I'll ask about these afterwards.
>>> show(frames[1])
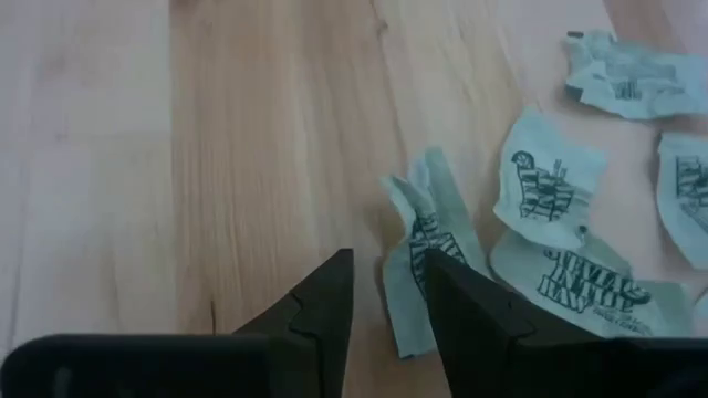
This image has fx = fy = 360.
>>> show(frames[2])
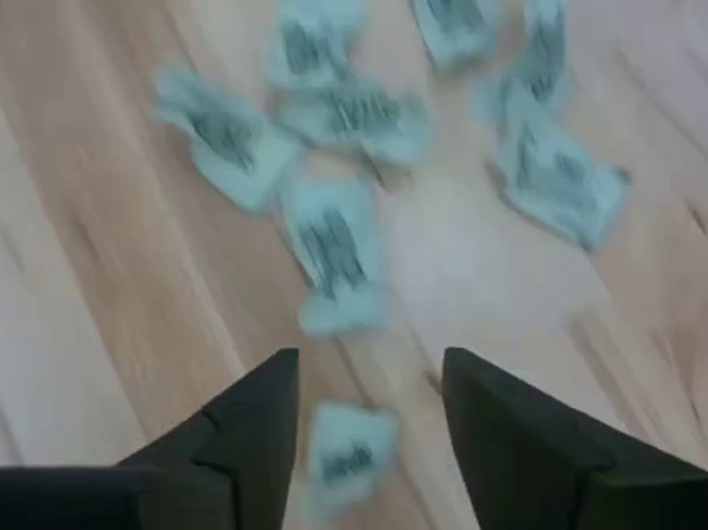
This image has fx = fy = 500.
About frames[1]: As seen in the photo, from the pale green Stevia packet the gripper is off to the left.
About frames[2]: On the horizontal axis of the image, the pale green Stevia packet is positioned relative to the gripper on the left.
